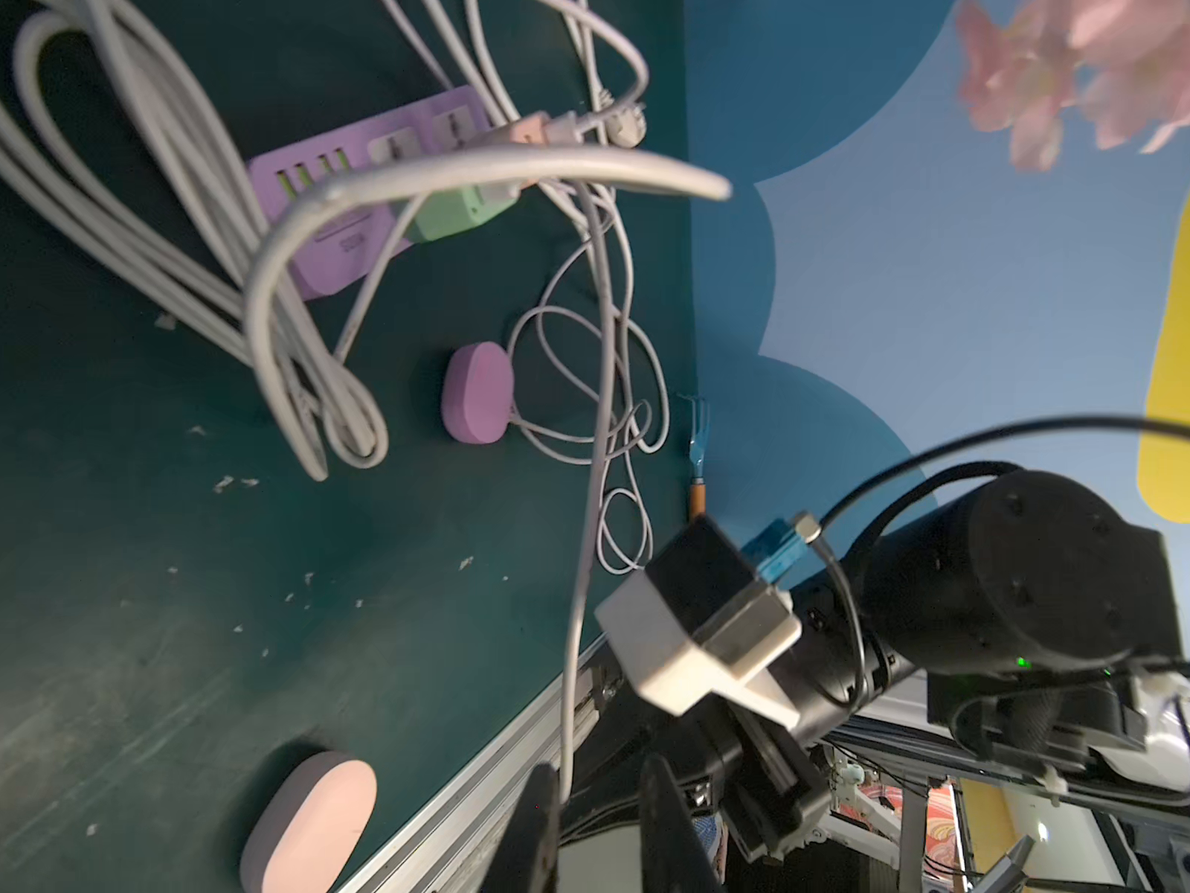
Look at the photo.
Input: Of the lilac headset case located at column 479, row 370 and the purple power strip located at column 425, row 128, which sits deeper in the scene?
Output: Measured from the camera, the farther of the lilac headset case located at column 479, row 370 and the purple power strip located at column 425, row 128 is the lilac headset case.
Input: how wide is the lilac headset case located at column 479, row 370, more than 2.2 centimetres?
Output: Yes
